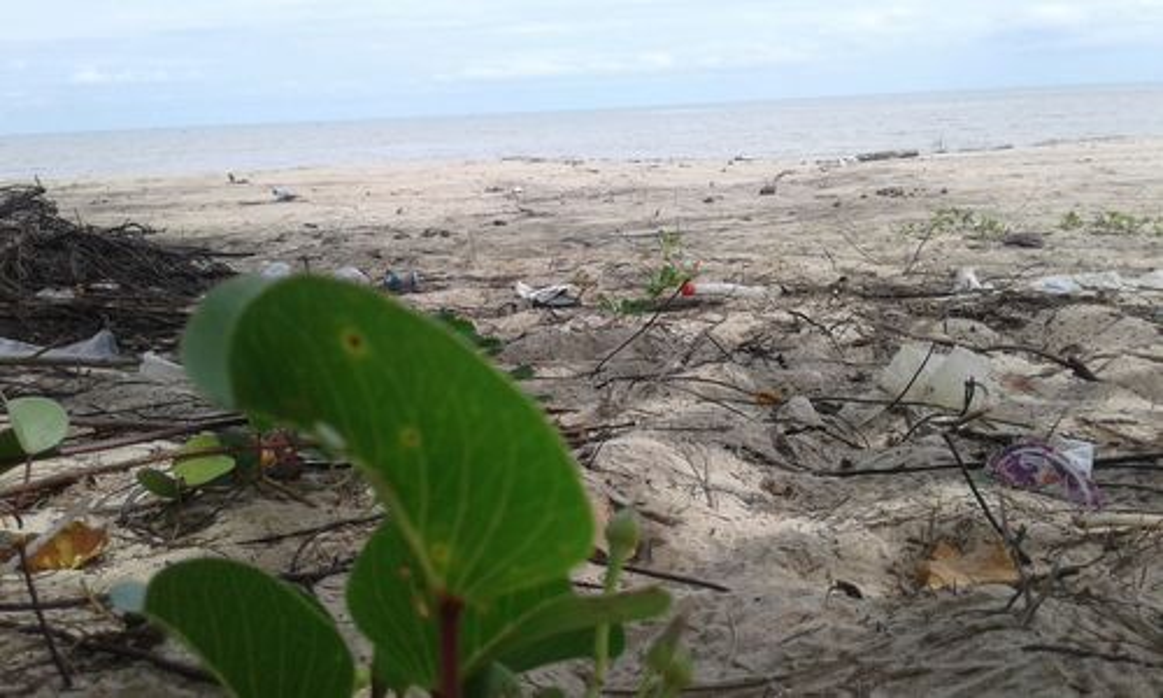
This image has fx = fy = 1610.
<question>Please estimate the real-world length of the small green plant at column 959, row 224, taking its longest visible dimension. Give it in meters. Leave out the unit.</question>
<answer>0.29</answer>
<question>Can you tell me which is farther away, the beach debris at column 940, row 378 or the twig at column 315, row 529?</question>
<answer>beach debris</answer>
